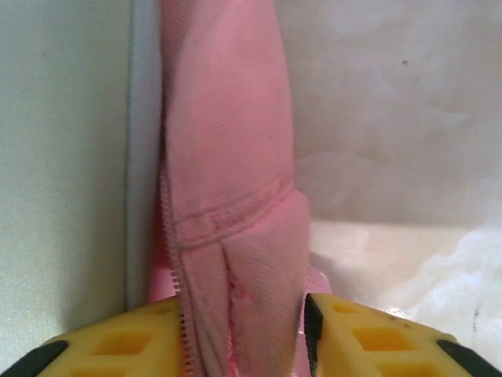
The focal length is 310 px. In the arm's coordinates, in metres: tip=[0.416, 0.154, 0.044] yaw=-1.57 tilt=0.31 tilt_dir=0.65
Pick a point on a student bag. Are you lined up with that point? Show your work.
Student bag: pixel (227, 157)
Spot straight below the gripper: (253, 308)
Error right in the picture: about -0.004 m
Error up in the picture: about 0.046 m
Picture right, in the arm's axes = (cos(yaw), sin(yaw)) = (cos(-1.57), sin(-1.57)) = (0.001, -1.000)
Picture up, in the arm's axes = (-sin(yaw), cos(yaw)) = (1.000, 0.001)
Move = error right * picture right + error up * picture up = -0.004 * (0.001, -1.000) + 0.046 * (1.000, 0.001) = (0.046, 0.004) m
Goal = tip + move = (0.416, 0.154) + (0.046, 0.004) = (0.462, 0.158) m
Length of the move = sqrt(0.046^2 + 0.004^2) = 0.046 m
Lined up (within 0.02 m)? 0.046 >= 0.02, so no
